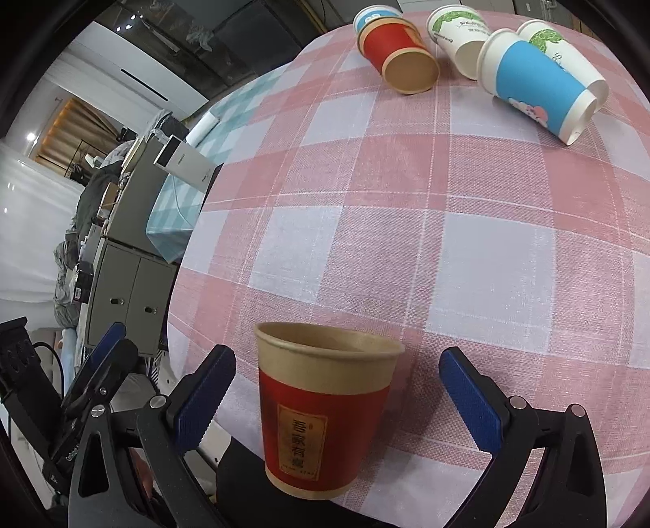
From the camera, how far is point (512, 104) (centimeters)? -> 12.3 centimeters.
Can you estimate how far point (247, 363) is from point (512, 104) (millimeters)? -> 307 millimeters.
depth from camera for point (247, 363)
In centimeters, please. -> 18.9 centimeters.
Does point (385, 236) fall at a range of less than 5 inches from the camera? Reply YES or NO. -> NO.
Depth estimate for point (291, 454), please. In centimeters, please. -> 8.9 centimeters.
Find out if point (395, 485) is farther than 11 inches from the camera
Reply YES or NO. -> NO.
